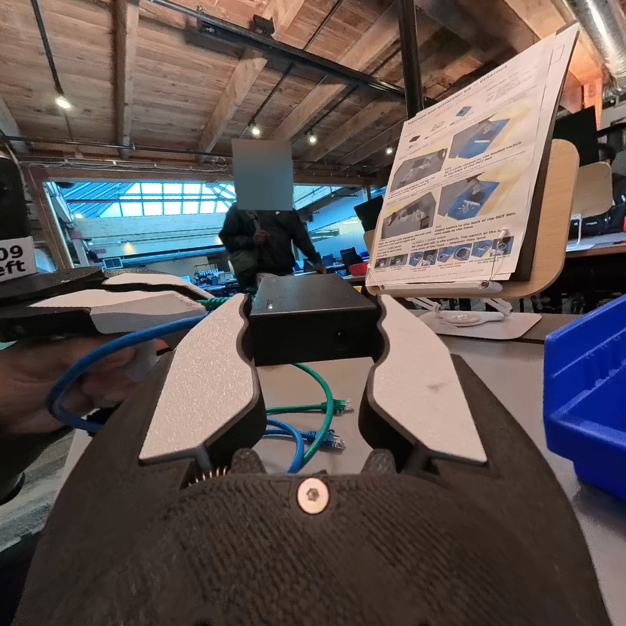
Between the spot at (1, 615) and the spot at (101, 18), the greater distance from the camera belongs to the spot at (101, 18).
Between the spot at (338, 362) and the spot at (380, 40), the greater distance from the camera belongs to the spot at (380, 40).
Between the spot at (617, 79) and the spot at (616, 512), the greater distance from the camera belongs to the spot at (617, 79).
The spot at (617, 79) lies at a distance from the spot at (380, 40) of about 369.5 cm.
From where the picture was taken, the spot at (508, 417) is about 6.9 cm away.
